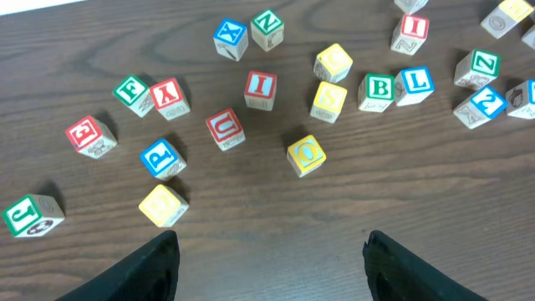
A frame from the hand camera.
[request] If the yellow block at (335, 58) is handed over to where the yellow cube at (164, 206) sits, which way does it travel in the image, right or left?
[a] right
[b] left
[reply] b
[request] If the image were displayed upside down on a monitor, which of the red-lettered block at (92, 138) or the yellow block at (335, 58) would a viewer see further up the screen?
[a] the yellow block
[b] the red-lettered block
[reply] b
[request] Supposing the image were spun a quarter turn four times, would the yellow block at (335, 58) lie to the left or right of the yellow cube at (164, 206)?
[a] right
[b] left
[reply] a
